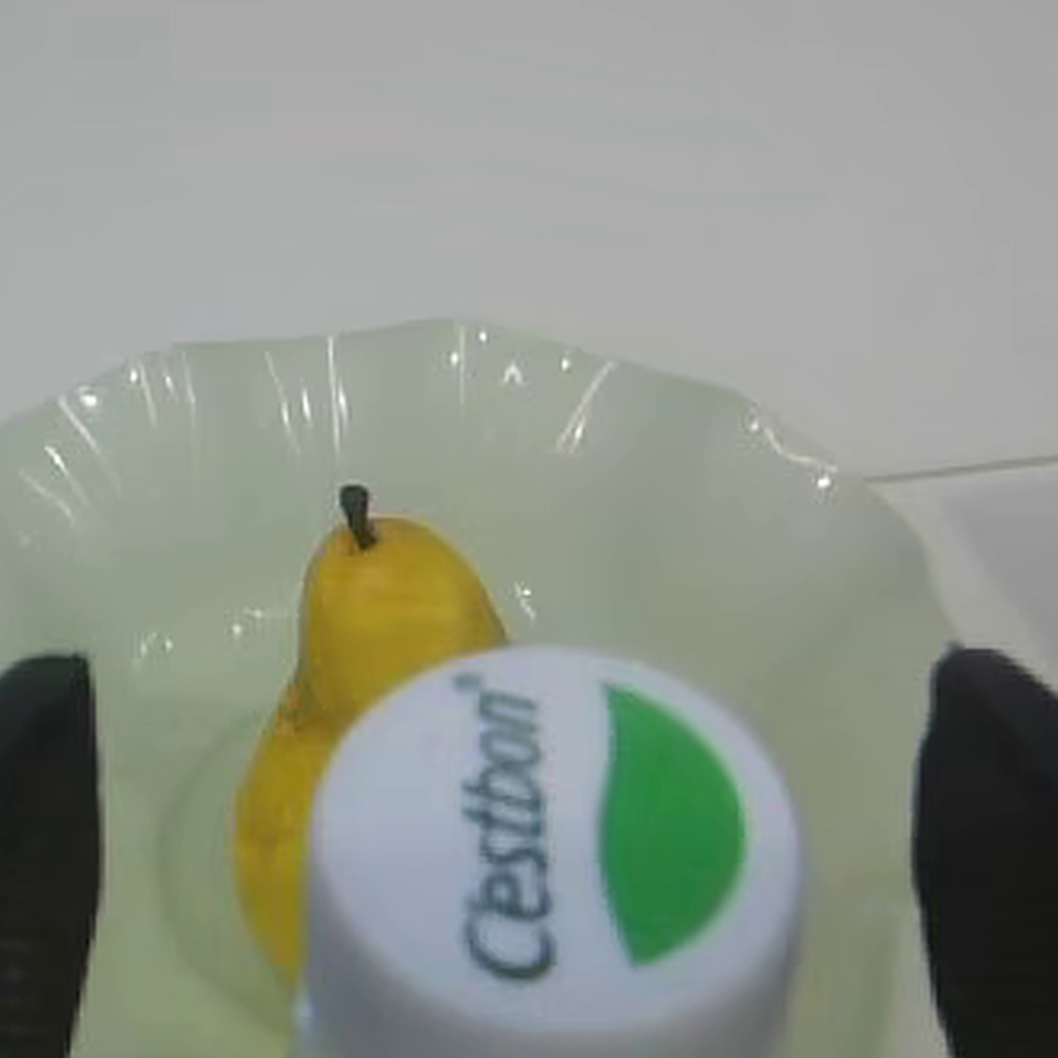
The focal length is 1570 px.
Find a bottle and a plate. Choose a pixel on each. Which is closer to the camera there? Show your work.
Bottle: pixel (560, 880), depth ~ 9.1 cm
Plate: pixel (631, 506), depth ~ 35.7 cm
Compare the depths: 9.1 < 35.7
Closer to the camera: bottle
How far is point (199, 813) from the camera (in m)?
0.316
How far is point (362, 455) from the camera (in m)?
0.370
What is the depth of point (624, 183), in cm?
56.6
